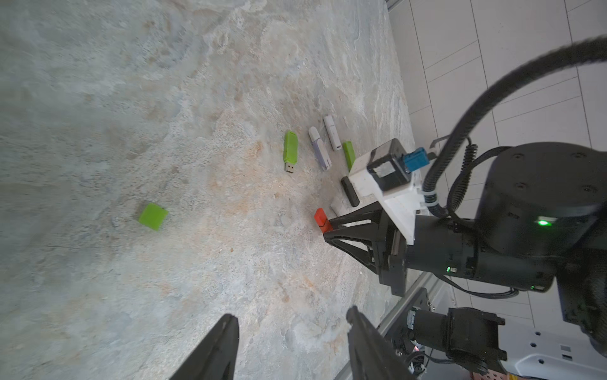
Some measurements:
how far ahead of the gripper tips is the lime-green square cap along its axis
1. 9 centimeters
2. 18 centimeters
1
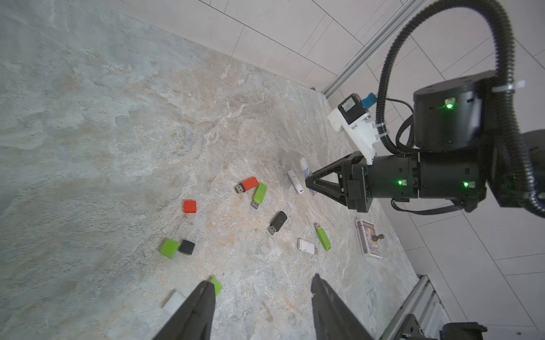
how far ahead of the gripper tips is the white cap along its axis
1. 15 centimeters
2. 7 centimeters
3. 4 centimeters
2
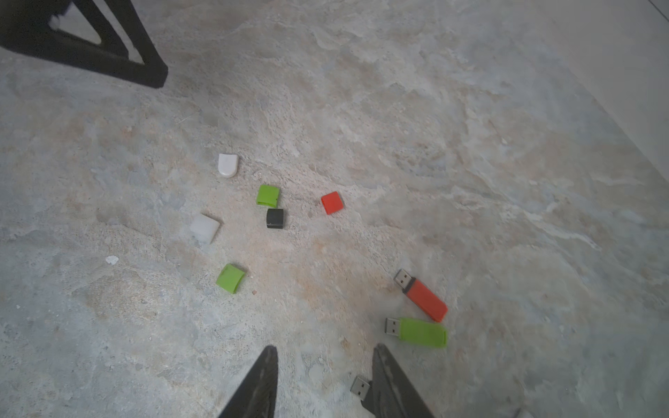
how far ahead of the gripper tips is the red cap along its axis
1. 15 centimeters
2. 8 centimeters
1
